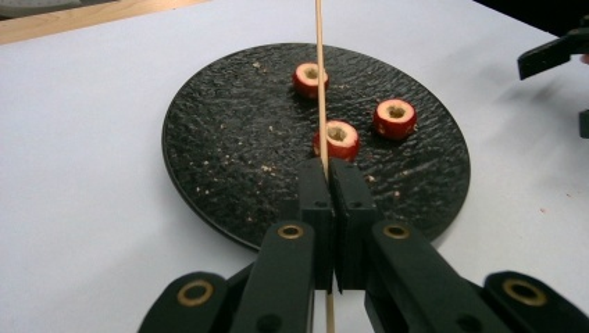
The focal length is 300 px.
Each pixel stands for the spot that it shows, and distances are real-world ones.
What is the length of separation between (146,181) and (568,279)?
0.266m

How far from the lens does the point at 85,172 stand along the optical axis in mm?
193

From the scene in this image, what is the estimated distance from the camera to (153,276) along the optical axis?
6.17 inches

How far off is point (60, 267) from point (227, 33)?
0.258 meters

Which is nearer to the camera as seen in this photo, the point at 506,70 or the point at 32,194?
the point at 32,194

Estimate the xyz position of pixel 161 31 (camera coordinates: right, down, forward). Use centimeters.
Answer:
(-13.7, -14.0, 30.9)

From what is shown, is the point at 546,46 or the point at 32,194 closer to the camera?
the point at 32,194

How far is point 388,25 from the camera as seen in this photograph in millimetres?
370

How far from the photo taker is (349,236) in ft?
0.250

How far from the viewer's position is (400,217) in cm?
17.6

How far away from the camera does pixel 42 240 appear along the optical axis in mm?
163

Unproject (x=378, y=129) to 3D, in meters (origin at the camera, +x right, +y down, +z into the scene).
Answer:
(0.061, -0.027, 0.220)

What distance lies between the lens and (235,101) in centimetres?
22.9

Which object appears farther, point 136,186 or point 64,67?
point 64,67

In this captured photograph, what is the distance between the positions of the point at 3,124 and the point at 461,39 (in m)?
0.456

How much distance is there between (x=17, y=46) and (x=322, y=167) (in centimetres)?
32.6

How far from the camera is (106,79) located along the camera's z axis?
0.831ft
